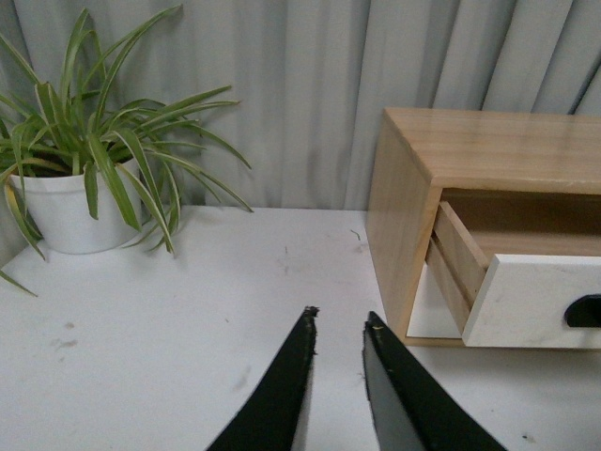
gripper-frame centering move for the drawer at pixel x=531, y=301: Right by 149 mm, down by 100 mm.
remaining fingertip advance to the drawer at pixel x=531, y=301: 119 mm.
